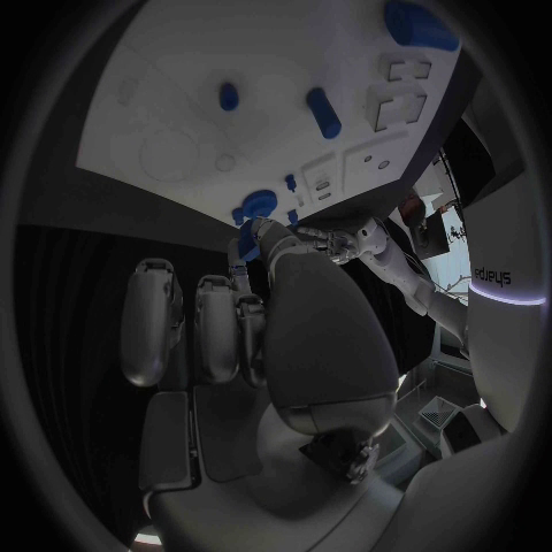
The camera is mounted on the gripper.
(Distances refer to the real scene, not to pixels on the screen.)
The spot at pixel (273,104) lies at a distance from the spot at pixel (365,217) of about 53.9 cm.
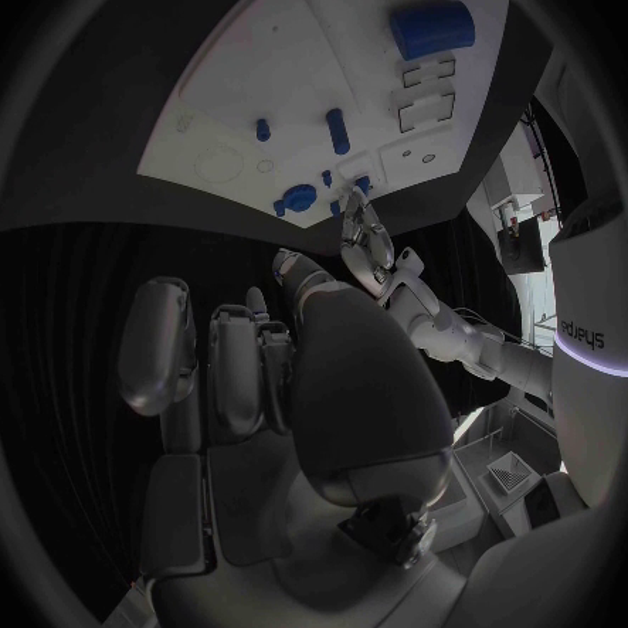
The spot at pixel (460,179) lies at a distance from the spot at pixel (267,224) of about 47.1 cm.
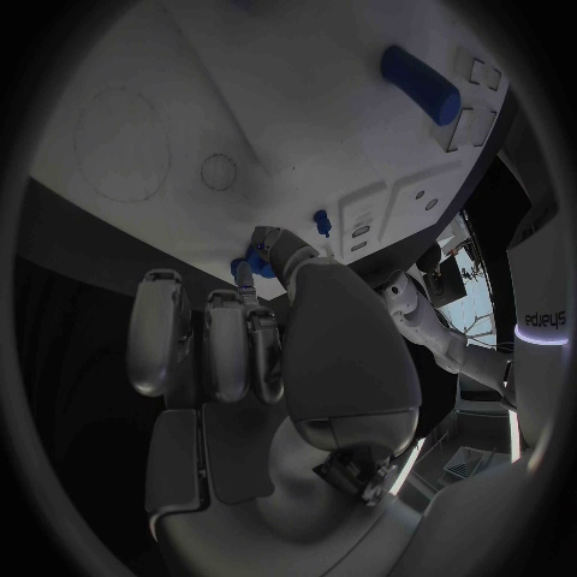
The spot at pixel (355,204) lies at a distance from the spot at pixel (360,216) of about 2.3 cm.
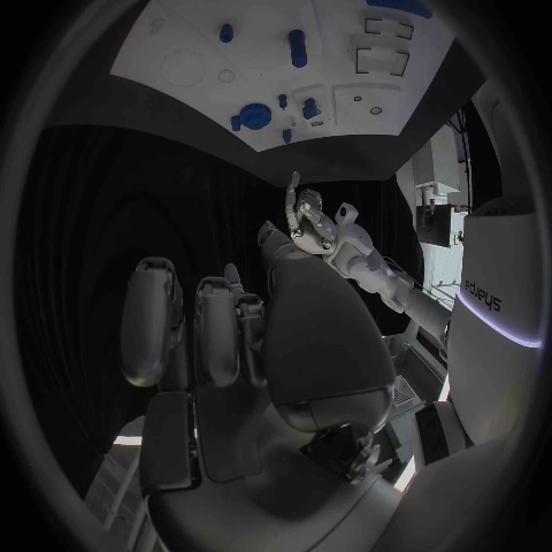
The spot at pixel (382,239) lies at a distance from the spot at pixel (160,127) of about 149.6 cm.
